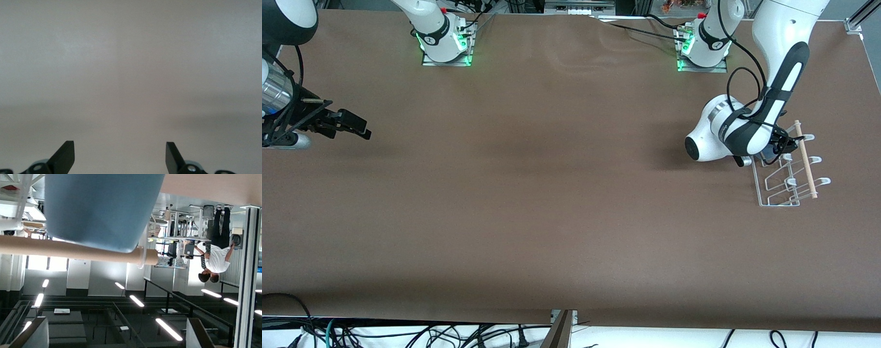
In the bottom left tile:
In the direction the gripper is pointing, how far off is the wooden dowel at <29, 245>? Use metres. 0.01 metres more.
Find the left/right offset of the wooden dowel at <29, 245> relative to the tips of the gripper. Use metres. Should be 0.06 metres left.
